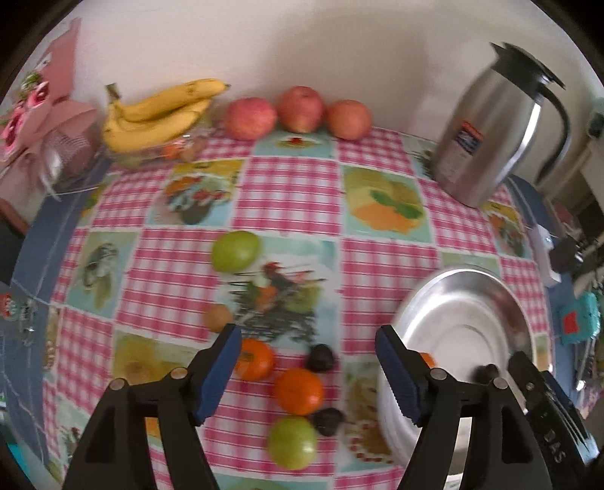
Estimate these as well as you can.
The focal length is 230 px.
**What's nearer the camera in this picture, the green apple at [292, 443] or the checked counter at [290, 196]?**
green apple

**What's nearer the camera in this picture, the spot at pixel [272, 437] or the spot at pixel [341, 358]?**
spot at pixel [272, 437]

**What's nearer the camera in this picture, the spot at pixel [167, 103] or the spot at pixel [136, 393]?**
spot at pixel [136, 393]

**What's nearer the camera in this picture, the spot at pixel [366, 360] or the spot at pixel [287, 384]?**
spot at pixel [287, 384]

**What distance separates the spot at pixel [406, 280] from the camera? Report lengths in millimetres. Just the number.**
237

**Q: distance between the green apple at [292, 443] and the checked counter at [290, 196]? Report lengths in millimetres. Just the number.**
254

